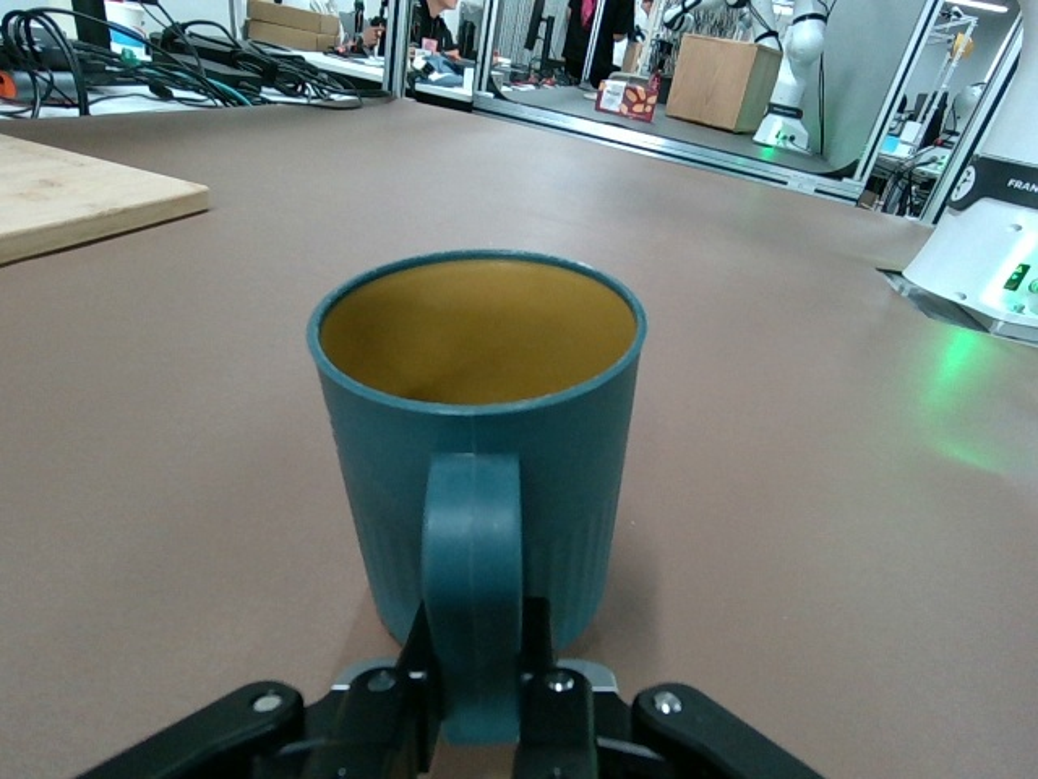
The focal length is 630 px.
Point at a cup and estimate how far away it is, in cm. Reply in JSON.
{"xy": [477, 372], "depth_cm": 19.7}
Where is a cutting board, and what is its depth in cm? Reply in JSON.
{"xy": [62, 198], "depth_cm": 40.5}
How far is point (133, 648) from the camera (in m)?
0.17
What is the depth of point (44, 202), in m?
0.40
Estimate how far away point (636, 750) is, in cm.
10.6
